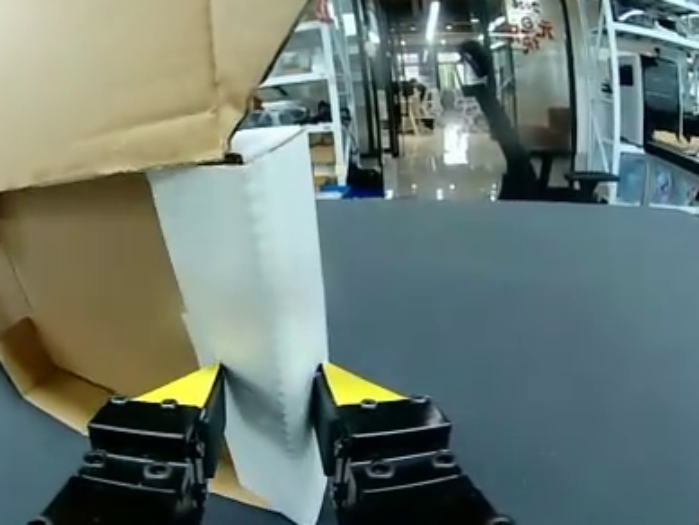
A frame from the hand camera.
From the lens, point <403, 24> is about 128.6 inches away.
Point <421, 461> sits 2.9 inches from the camera.
The range from the camera to point <327, 40> is 84.0 inches.
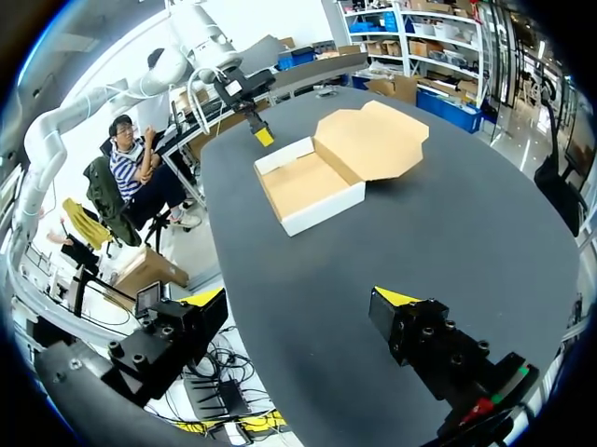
From the lens, point <430, 157> is about 13.3 inches away.
Point <281, 91> sits 65.1 inches from the camera.
The range from the camera to point <374, 375> is 6.4 inches.
